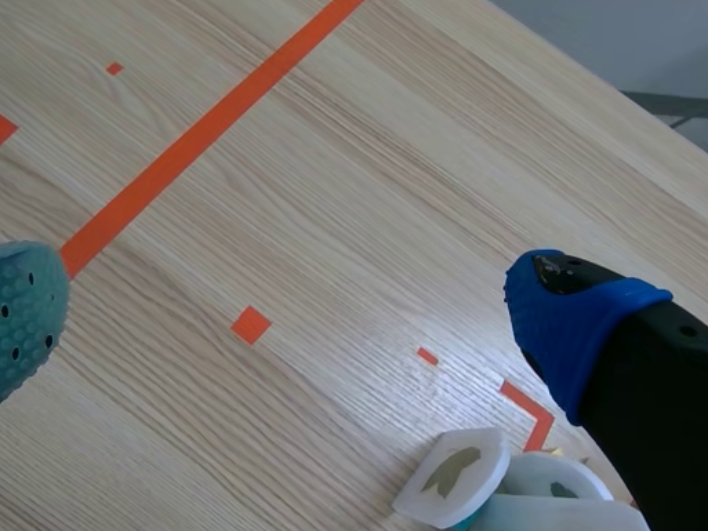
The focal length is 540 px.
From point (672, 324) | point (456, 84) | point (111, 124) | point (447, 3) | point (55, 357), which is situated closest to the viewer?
point (672, 324)

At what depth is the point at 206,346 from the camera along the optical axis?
0.339 metres

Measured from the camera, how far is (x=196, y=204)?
0.369 metres

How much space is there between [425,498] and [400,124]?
0.916 ft

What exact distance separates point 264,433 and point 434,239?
0.186 meters

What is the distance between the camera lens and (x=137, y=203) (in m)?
0.358

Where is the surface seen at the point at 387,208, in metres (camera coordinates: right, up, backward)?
(0.025, 0.043, -0.409)

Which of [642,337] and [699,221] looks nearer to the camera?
[642,337]

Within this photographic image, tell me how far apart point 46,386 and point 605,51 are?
4.883ft

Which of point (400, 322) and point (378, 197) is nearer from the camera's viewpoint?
point (400, 322)

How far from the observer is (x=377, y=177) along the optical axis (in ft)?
1.365

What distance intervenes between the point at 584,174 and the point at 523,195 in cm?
7.0

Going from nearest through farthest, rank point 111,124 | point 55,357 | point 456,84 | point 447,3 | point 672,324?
point 672,324
point 55,357
point 111,124
point 456,84
point 447,3

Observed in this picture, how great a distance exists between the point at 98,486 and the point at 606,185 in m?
0.450

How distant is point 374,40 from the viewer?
462 mm

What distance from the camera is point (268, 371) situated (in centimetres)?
34.4

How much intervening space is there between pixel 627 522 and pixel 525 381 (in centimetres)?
16.6

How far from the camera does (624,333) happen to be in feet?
0.280

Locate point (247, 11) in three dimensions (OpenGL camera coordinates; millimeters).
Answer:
(-88, 211, -437)

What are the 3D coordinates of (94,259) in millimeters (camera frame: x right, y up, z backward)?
(-166, 4, -338)

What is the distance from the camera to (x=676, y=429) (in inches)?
3.00

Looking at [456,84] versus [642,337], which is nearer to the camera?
[642,337]

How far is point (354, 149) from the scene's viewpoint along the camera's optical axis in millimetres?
419
